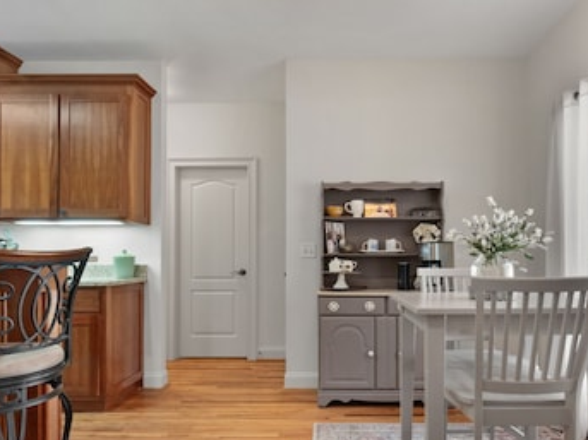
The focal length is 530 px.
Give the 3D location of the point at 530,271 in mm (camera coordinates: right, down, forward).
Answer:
(1910, 414, 4106)

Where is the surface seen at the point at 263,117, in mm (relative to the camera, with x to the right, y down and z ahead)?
(-305, -1083, 5790)

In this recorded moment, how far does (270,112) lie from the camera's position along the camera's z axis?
580 centimetres

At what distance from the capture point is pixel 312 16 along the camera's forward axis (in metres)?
3.70

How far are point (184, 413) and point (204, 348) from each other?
2027 millimetres

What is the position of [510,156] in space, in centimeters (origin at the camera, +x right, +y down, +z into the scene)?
(181, -53, 434)

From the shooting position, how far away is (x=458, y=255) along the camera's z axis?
14.1 ft

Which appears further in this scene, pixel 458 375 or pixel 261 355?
pixel 261 355

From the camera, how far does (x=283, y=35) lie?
13.2ft

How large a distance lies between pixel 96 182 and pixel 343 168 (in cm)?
192

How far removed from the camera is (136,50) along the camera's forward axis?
4430 mm

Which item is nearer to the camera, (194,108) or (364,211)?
(364,211)

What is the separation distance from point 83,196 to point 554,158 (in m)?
3.40

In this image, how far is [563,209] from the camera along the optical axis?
3268 mm

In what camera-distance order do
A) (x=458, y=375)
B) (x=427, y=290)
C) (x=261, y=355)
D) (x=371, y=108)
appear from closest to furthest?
(x=458, y=375), (x=427, y=290), (x=371, y=108), (x=261, y=355)

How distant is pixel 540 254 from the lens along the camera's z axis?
157 inches

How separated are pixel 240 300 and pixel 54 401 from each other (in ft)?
10.8

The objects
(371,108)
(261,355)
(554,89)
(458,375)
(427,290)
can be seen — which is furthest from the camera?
(261,355)

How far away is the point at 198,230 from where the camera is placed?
585 cm

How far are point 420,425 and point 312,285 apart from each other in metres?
1.50

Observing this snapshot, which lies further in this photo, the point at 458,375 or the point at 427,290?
the point at 427,290

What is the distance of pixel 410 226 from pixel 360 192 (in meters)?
0.51

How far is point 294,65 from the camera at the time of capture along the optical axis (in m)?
4.52
